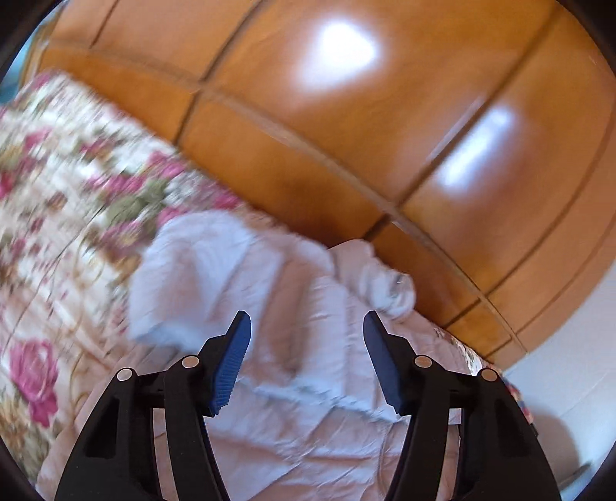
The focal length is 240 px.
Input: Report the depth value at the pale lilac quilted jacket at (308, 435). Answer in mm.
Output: 160 mm.
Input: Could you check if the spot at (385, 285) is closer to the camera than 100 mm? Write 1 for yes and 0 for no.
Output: 0
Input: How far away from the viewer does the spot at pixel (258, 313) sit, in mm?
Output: 210 mm.
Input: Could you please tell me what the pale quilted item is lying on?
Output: It is lying on a fabric surface with a floral pattern.
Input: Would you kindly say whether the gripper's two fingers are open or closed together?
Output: The gripper's fingers are open, with a gap between them.
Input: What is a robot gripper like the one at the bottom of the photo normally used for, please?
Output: Grasping and holding objects
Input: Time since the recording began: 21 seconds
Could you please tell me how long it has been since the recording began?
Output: 21 seconds
